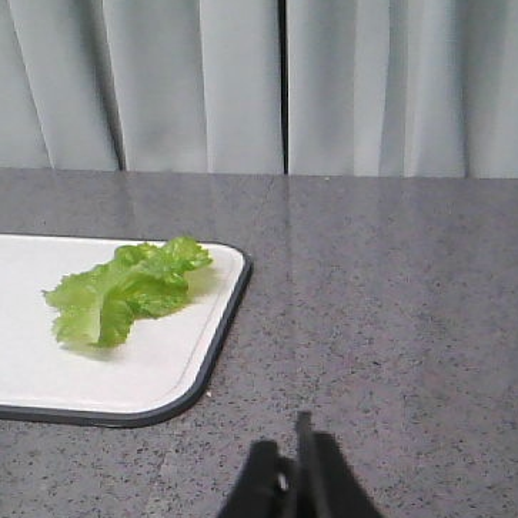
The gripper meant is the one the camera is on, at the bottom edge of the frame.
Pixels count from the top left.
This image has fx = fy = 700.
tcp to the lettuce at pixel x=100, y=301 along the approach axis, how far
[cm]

About 39.1 centimeters.

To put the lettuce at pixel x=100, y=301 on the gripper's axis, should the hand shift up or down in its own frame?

Go down.

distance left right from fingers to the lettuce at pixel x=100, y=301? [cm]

About 14.0 centimeters to the left, I think.

